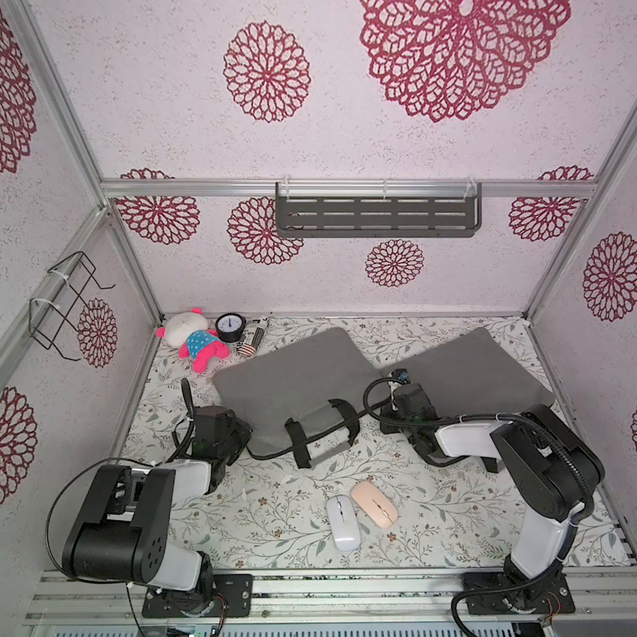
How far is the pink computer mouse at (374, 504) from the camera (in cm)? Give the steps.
Endpoints: (355, 482), (393, 526)
Actual size ≈ 12.1 cm
Apparent size = √((393 - 355)² + (526 - 482)²) = 58 px
Focal length ≈ 400 px
Depth = focal length × actual size / apparent size = 400 × 12.1 / 58 = 83.4 cm
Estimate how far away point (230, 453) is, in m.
0.806
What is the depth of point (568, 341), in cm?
112.9
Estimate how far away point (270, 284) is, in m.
1.189
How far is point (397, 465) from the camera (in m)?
0.930
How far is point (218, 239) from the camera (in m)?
1.071
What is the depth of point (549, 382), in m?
1.081
